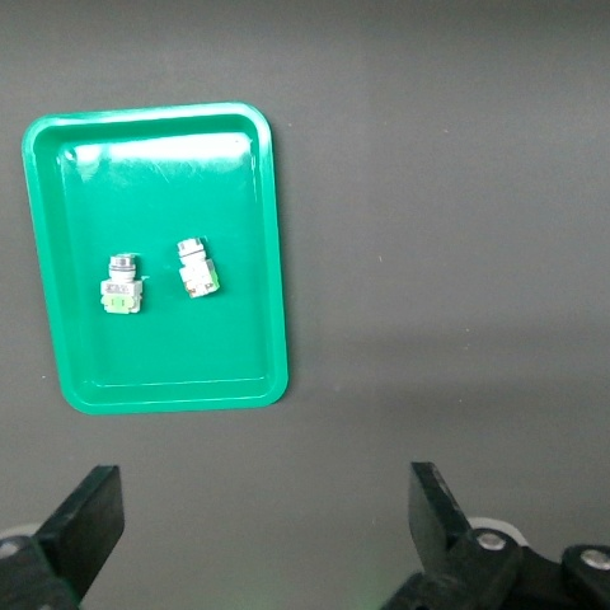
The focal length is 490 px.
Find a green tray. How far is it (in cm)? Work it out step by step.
Pixel: (121, 181)
Endpoints: (144, 110), (166, 410)
Size in the image = √((166 − 144)² + (410 − 110)²) = 301 px
True size ≈ 33.1 cm
Distance from the camera = focal length × true size ÷ size in the image = 490 × 33.1 ÷ 301 = 53.9 cm
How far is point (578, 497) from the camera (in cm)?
61.3
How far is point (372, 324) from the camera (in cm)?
57.4
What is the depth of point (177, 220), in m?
0.555
